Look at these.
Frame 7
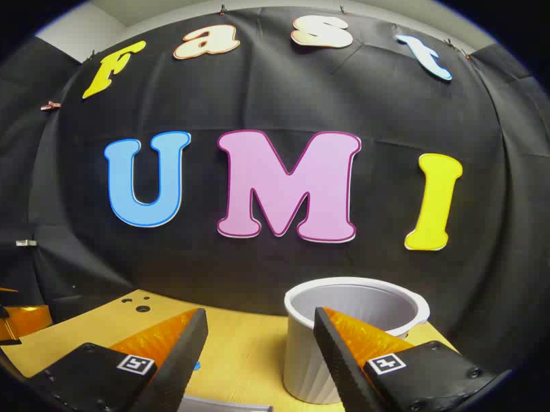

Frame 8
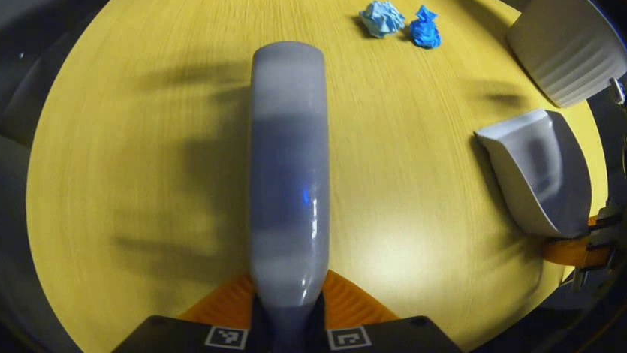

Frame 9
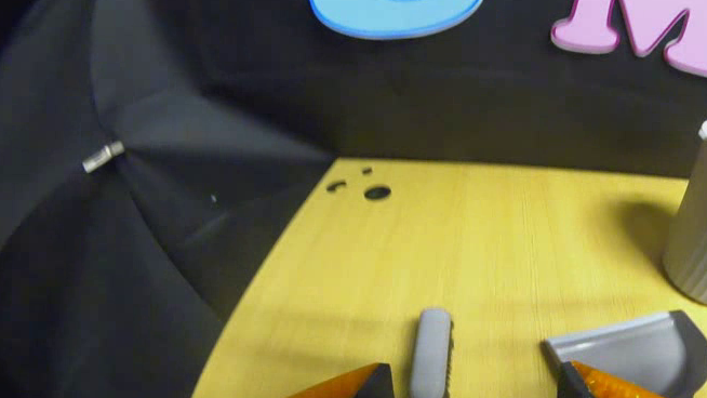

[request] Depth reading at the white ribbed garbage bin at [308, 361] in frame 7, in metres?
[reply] 0.213
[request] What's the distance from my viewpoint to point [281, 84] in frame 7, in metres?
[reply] 0.512
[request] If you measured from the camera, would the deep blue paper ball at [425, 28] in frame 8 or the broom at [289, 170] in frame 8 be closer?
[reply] broom
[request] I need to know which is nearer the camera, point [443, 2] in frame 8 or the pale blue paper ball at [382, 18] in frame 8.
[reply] pale blue paper ball at [382, 18] in frame 8
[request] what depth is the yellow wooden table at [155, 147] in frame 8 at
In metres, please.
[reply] 0.155
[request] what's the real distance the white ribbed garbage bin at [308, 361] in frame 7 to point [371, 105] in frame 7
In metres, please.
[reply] 0.625
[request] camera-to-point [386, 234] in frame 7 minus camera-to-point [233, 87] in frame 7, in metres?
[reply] -0.075
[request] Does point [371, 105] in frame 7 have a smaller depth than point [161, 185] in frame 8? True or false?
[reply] False.
